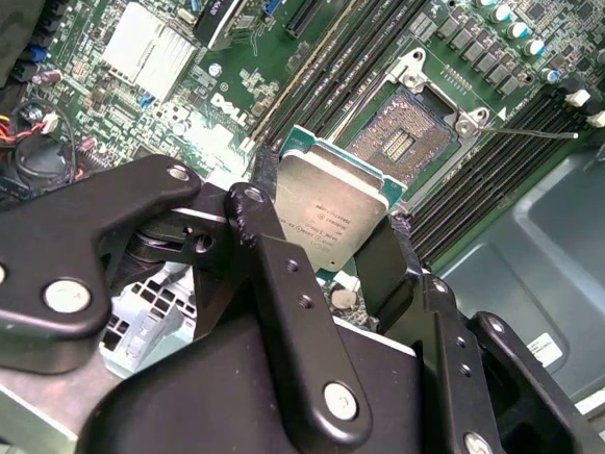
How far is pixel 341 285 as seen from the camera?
31.7 cm

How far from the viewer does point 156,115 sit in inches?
10.66

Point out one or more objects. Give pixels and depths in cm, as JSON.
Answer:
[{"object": "chip", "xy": [333, 212], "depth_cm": 14.8}, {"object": "socket", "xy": [401, 139], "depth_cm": 26.8}]

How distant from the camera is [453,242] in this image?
11.73 inches

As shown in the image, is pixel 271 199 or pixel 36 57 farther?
pixel 36 57

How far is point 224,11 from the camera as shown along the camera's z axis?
179 millimetres

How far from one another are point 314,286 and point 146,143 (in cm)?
23.4

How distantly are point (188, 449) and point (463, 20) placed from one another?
259 millimetres

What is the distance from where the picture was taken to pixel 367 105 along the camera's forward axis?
260mm

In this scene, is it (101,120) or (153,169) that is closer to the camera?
(153,169)

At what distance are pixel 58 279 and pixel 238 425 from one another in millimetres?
35

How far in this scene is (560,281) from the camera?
0.717 ft

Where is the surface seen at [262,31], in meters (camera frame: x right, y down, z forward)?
(-0.024, -0.117, 0.246)

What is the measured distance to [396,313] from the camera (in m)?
0.123

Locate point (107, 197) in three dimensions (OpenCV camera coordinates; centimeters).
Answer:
(-4.0, -0.6, 8.3)

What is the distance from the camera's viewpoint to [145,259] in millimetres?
103

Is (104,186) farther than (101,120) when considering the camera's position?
No

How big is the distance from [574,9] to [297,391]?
0.273 m
